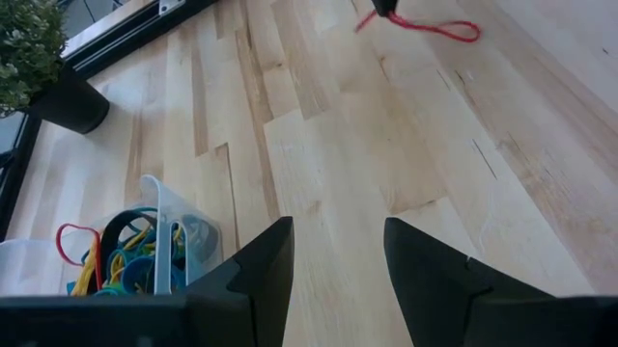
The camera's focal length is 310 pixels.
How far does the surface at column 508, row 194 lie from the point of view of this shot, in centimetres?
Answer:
Roughly 21.1 centimetres from the viewpoint.
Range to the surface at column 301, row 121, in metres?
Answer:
Around 0.309 metres.
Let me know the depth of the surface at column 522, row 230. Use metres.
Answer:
0.199 metres.
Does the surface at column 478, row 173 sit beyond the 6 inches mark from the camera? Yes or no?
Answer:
yes
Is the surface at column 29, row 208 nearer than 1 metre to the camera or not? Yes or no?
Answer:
yes
